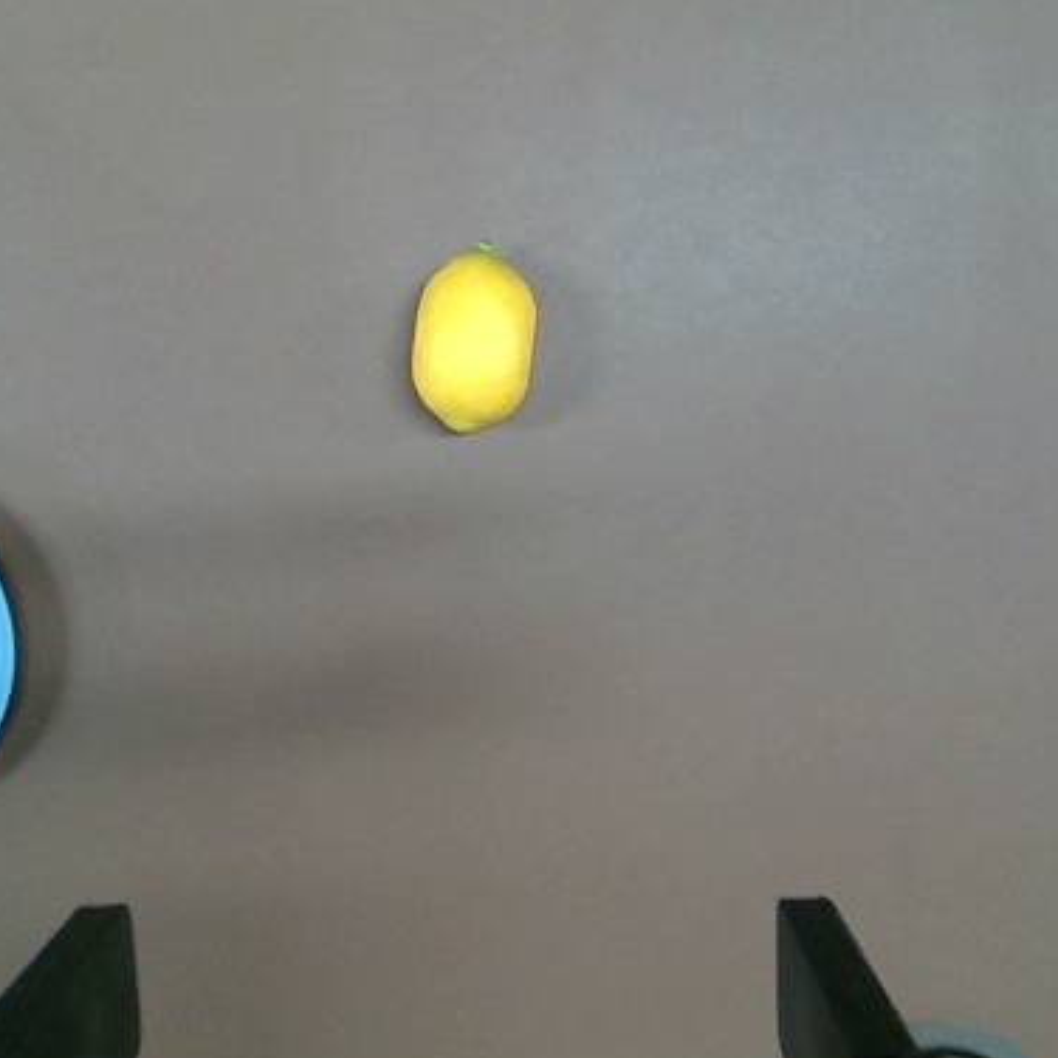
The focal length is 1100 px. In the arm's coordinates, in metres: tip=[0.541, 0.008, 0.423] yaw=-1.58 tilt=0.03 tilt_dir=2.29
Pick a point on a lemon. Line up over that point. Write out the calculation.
Lemon: at (478, 308)
Going straight down, the gripper lands at: (523, 520)
Gap right in the picture ~ -0.018 m
Gap up in the picture ~ 0.108 m
Picture right, in the arm's axes = (cos(yaw), sin(yaw)) = (cos(-1.58), sin(-1.58)) = (-0.009, -1.000)
Picture up, in the arm's axes = (-sin(yaw), cos(yaw)) = (1.000, -0.009)
Move = gap right * picture right + gap up * picture up = -0.018 * (-0.009, -1.000) + 0.108 * (1.000, -0.009) = (0.108, 0.017) m
New position = tip + move = (0.541, 0.008) + (0.108, 0.017) = (0.649, 0.025) m
Length of the move = sqrt(0.108**2 + 0.017**2) = 0.109 m
Already lined up (within 0.02 m)? 0.109 >= 0.02, so no
